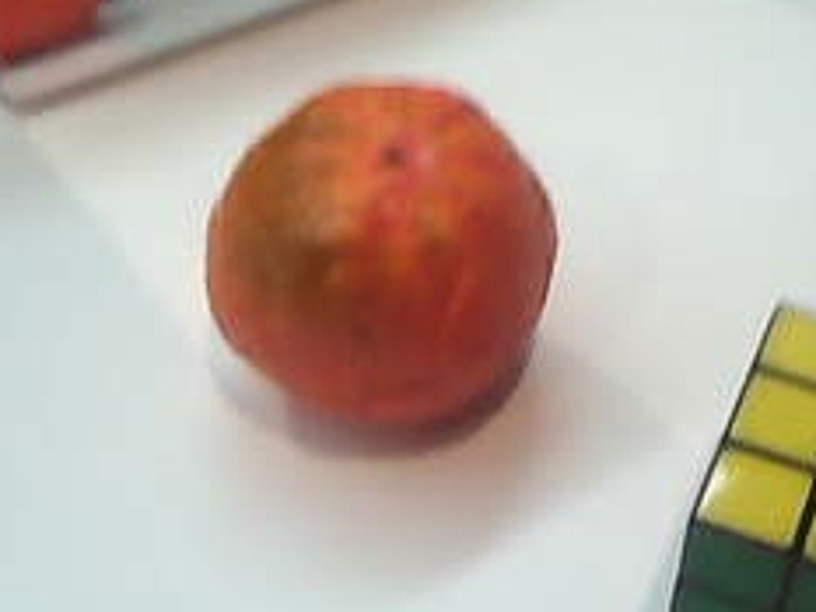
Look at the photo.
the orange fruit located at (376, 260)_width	7.1 cm
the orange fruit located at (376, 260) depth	30.8 cm
